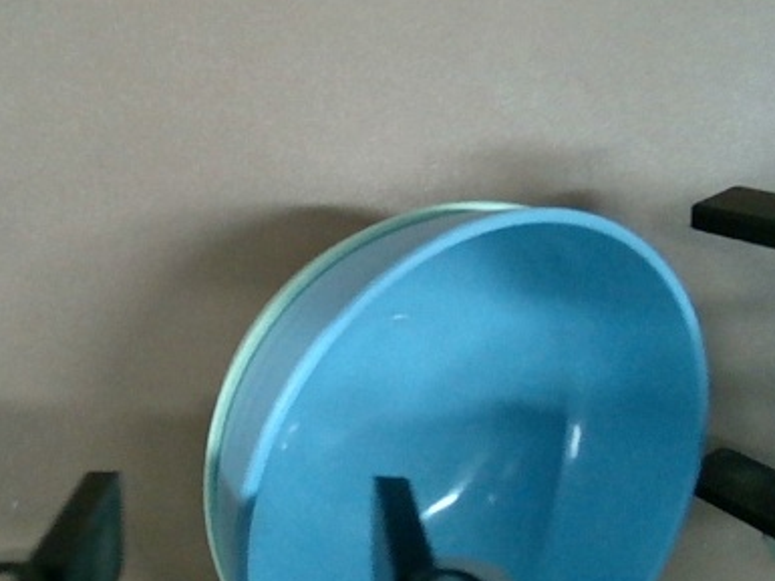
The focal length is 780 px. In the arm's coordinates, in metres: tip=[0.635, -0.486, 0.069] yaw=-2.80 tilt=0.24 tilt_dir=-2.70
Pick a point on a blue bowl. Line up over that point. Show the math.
Blue bowl: at (490, 421)
Going straight down, the gripper lands at: (245, 542)
Offset right in the picture: about 0.085 m
Offset up in the picture: about 0.004 m
Picture right, in the arm's axes = (cos(yaw), sin(yaw)) = (cos(-2.80), sin(-2.80)) = (-0.942, -0.335)
Picture up, in the arm's axes = (-sin(yaw), cos(yaw)) = (0.335, -0.942)
Move = offset right * picture right + offset up * picture up = 0.085 * (-0.942, -0.335) + 0.004 * (0.335, -0.942) = (-0.079, -0.032) m
Goal = tip + move = (0.635, -0.486) + (-0.079, -0.032) = (0.556, -0.518) m
Distance to move = sqrt((-0.079)^2 + (-0.032)^2) = 0.085 m
Lined up already (within 0.02 m)? 0.085 >= 0.02, so no
